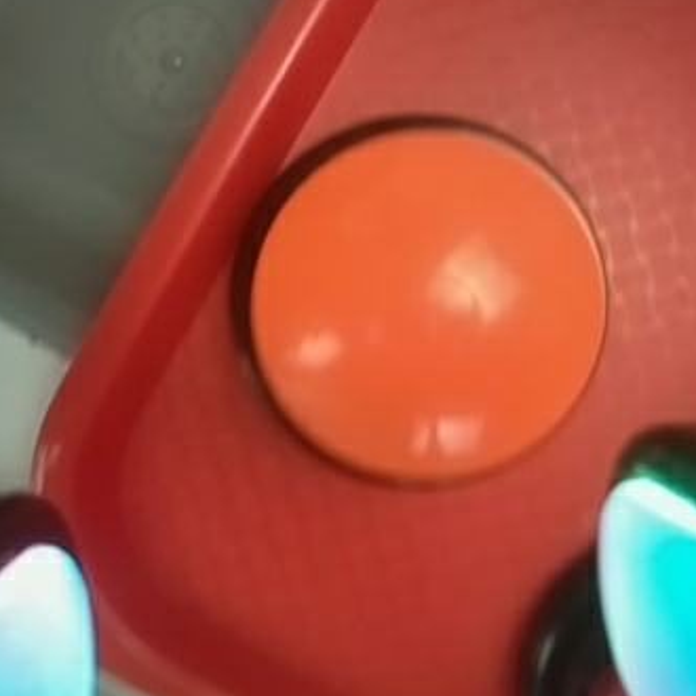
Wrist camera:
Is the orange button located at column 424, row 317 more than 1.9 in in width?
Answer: Yes
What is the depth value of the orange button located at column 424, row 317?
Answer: About 0.129 m
